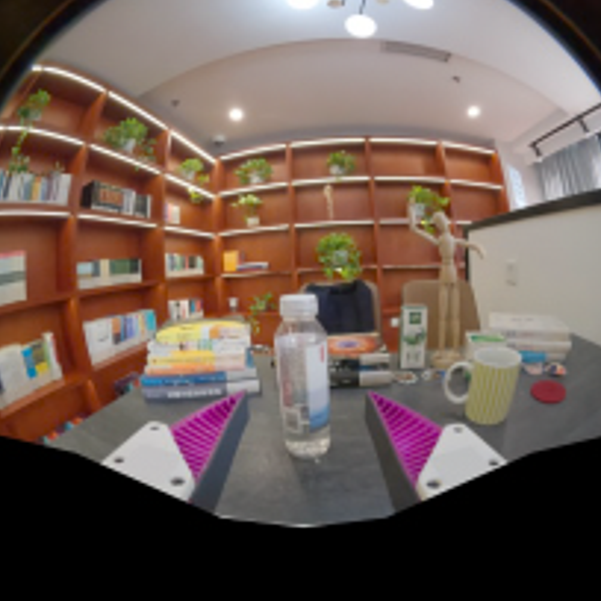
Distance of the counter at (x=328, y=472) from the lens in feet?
around 0.8 feet
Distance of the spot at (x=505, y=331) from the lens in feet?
around 1.4 feet
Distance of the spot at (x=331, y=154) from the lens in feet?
around 7.9 feet
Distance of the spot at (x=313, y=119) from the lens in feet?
around 6.8 feet
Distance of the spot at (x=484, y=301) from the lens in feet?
around 3.5 feet
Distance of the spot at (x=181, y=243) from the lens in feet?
around 7.8 feet
